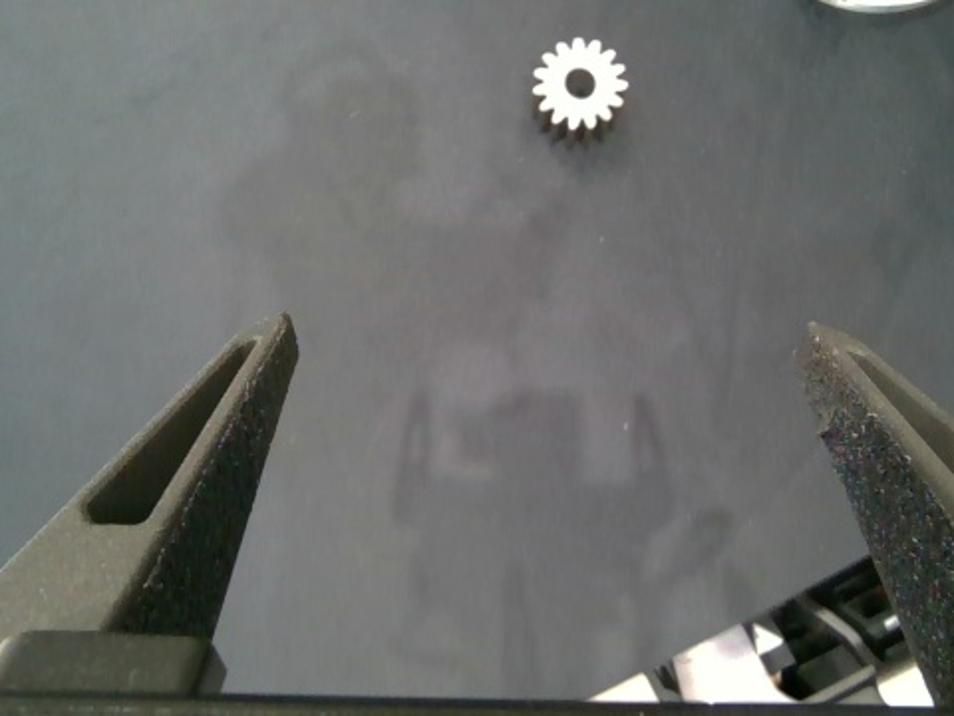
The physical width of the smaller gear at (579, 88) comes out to 4.2 cm.
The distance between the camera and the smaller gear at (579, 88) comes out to 31.0 cm.
